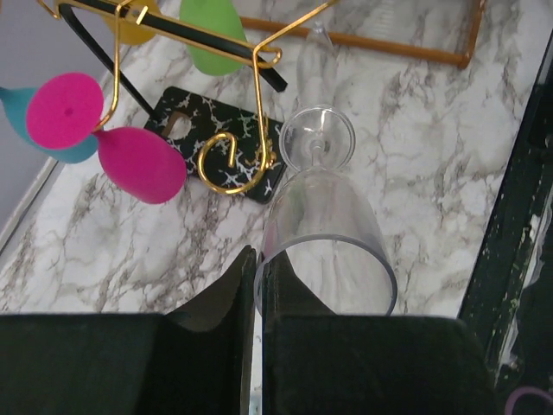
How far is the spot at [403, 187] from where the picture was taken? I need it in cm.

It's about 53.0 centimeters away.

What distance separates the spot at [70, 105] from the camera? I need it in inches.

Approximately 11.8 inches.

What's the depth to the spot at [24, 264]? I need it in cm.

I'd say 58.0 centimeters.

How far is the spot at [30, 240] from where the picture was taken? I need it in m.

0.591 meters from the camera.

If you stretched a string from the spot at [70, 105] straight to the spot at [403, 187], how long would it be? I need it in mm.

I'd say 448 millimeters.

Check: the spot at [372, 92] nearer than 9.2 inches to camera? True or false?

False.

